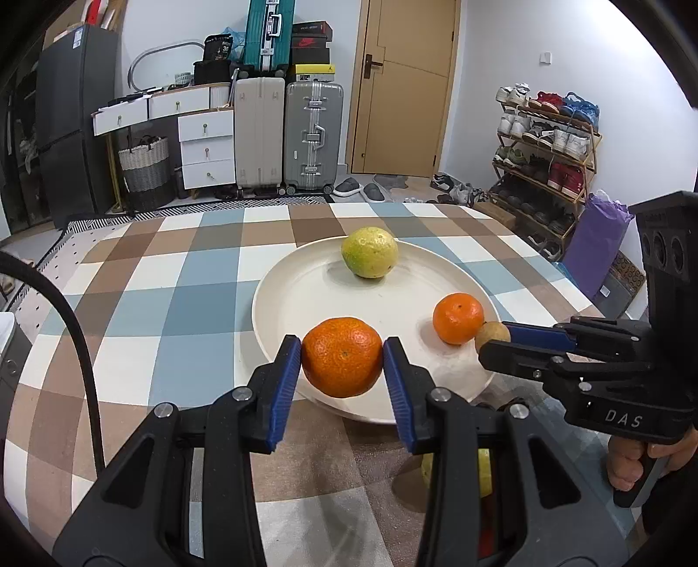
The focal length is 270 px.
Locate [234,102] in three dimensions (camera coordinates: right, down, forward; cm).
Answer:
(-66.8, -107.0, 132.0)

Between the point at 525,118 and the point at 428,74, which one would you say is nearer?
the point at 525,118

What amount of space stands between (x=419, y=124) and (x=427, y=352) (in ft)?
8.602

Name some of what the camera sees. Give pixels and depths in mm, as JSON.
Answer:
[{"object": "plate", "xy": [305, 279], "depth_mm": 272}, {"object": "yellow-green fruit", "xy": [370, 252], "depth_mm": 263}, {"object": "checked cloth", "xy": [144, 314], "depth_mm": 218}, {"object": "small orange", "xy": [458, 318], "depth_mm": 207}]

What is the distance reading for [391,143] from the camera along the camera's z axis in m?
2.314

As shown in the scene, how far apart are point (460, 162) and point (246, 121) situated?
2.004 m

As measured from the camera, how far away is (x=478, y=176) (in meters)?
2.123

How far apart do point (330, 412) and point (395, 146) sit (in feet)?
8.526

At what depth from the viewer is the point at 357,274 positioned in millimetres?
281

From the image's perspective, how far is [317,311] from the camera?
0.248m

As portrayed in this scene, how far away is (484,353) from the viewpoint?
0.155 metres

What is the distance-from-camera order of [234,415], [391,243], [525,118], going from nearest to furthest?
[234,415] < [391,243] < [525,118]

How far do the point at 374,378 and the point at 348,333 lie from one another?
2.5cm

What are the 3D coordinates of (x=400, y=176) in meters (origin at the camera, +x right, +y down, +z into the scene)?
(0.590, -0.986, 2.533)

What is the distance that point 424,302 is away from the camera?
267 millimetres

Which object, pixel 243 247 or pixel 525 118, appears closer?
pixel 243 247

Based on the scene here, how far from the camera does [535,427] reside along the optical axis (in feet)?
0.173

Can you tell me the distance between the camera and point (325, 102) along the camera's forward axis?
4.683 ft
